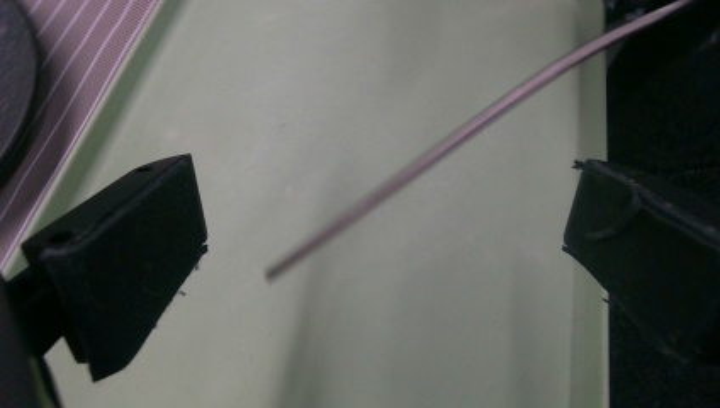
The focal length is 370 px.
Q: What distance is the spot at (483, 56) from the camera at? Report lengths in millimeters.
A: Close to 230 mm.
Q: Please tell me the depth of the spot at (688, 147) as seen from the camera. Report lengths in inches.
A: About 7.9 in from the camera.
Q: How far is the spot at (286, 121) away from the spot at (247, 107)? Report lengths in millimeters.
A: roughly 24 mm
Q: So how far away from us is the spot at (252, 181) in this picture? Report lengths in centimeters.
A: 19.3 cm from the camera.
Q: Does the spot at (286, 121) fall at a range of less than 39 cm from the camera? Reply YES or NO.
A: YES
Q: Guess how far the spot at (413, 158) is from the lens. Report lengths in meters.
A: It's roughly 0.204 m from the lens.
